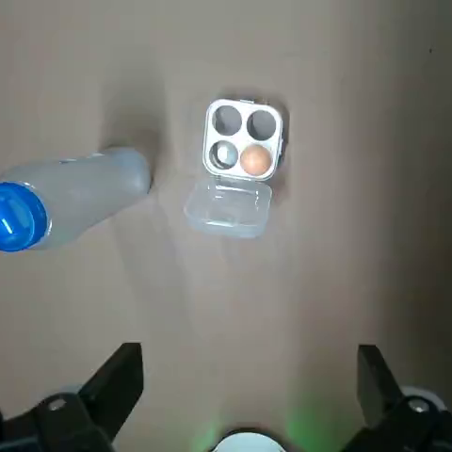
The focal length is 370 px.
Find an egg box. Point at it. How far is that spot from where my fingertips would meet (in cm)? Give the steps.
Where the fingertips would meet: pixel (252, 349), depth ≈ 15.6 cm
Egg box: pixel (229, 202), depth ≈ 47.7 cm
Ahead = object depth - fingertip depth = 47.7 - 15.6 = 32.1 cm
Right of the fingertips ≈ -4.7 cm
Down from the fingertips ≈ -8.7 cm
Distance = √(ahead² + right² + down²) = √(32.1² + (-4.7)² + (-8.7)²) = 33.6 cm
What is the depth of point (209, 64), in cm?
50.3
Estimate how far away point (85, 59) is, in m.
0.510
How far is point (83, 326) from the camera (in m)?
0.635
